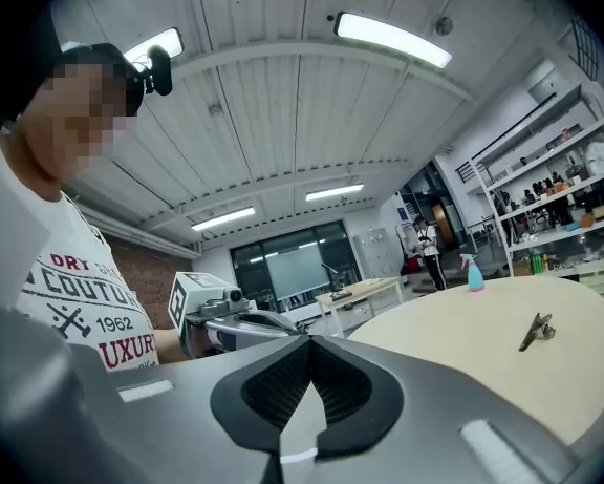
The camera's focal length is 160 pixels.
Is the desk seen at (370, 291) more than 1 meter from where the picture was taken? (Y/N)

Y

How far away does the surface at (384, 117) sit from the point where this was shot?

Approx. 1.84 meters

Please determine how far apart the surface at (304, 110) and the desk seen at (370, 291) are.

Approx. 2.33 meters

How much more depth does the surface at (331, 280) have than the surface at (378, 121)?

Approx. 2.53 meters

How far is the surface at (331, 280) from the surface at (193, 325)?

Approx. 4.52 meters

Which lies at the greater depth: the surface at (345, 135) or the surface at (300, 251)?

The surface at (300, 251)

